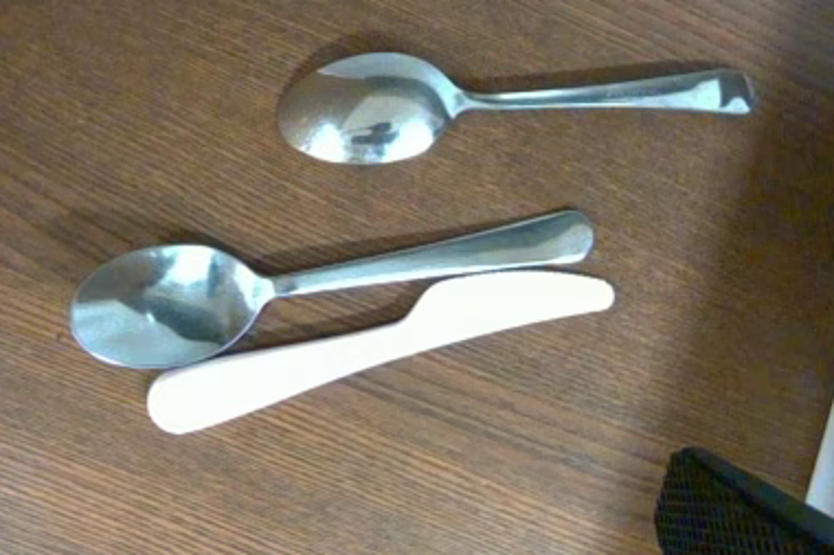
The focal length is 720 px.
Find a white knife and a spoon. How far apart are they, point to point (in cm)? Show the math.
White knife: pixel (205, 393), depth ≈ 24.7 cm
Spoon: pixel (372, 108), depth ≈ 26.5 cm
Difference across the image ≈ 11.8 cm
Depth difference = 26.5 - 24.7 = 1.8 cm
Total distance = √(difference across the image² + depth difference²) = √(11.8² + 1.8²) = 11.9 cm
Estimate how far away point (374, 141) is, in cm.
26.5
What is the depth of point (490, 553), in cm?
25.3
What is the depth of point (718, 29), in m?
0.29
